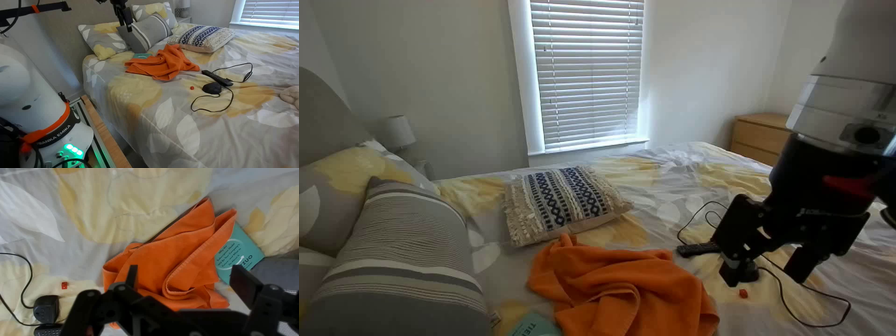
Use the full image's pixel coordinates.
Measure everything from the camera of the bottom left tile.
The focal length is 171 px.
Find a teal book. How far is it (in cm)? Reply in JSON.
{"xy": [238, 254], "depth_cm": 57.1}
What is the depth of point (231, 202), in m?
0.50
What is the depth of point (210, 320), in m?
0.09
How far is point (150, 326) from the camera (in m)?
0.09
